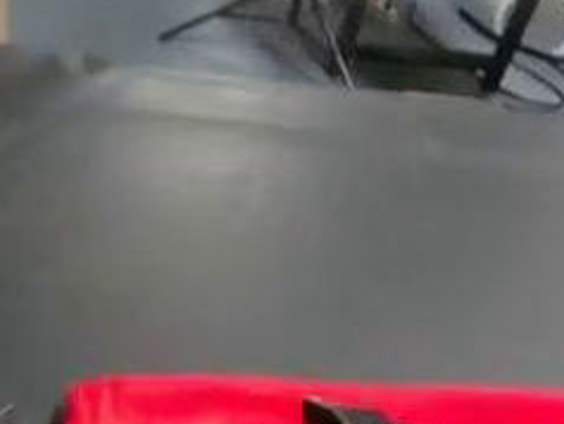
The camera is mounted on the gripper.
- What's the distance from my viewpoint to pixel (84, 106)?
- about 35.1 centimetres
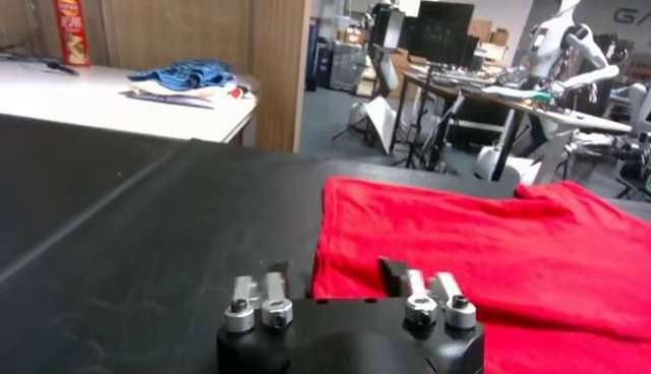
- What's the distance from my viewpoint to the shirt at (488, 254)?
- about 36.3 centimetres
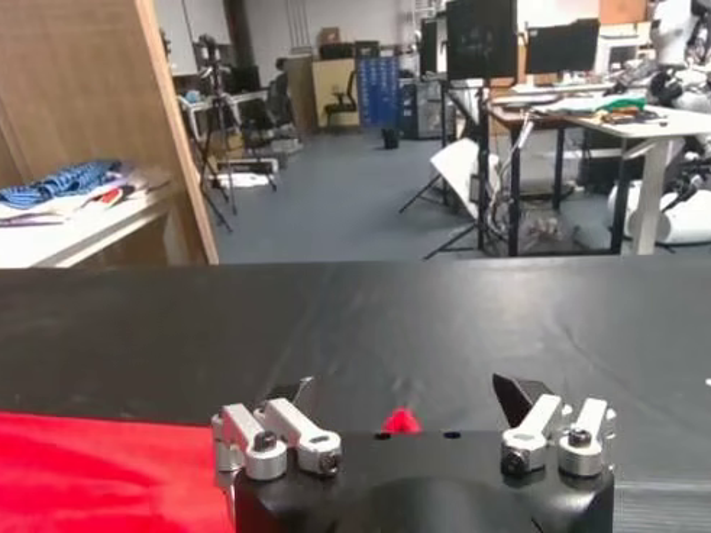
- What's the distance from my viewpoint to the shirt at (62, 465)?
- about 32.9 centimetres
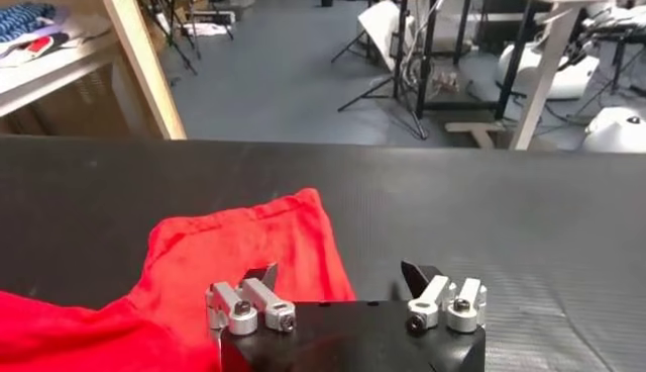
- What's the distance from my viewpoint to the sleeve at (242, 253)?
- about 25.1 centimetres
